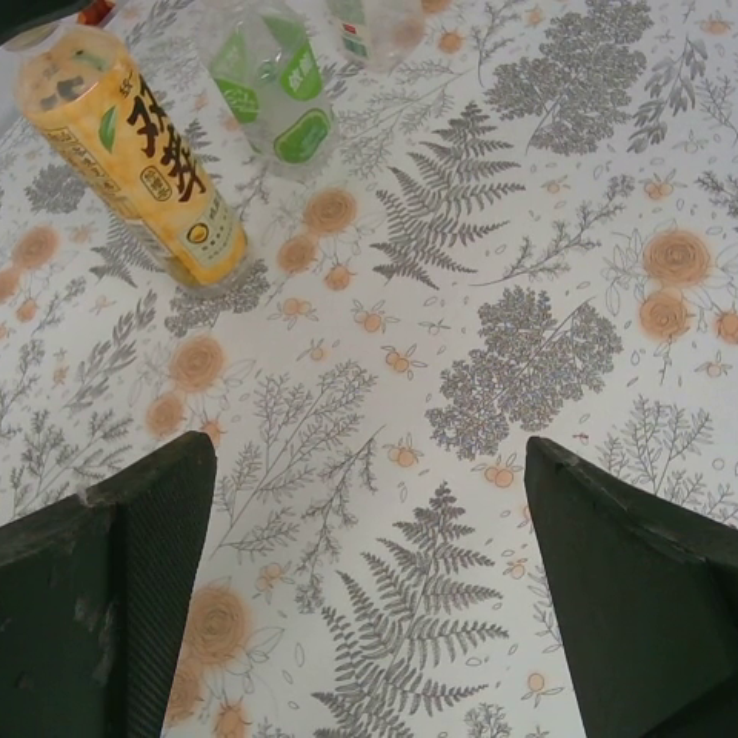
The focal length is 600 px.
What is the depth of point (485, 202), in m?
0.422
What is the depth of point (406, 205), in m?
0.434
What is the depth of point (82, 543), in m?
0.085
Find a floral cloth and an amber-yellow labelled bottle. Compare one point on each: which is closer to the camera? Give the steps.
Floral cloth: pixel (574, 231), depth ≈ 40.1 cm
Amber-yellow labelled bottle: pixel (82, 91), depth ≈ 28.7 cm
Compare the depths: 28.7 < 40.1
Answer: amber-yellow labelled bottle
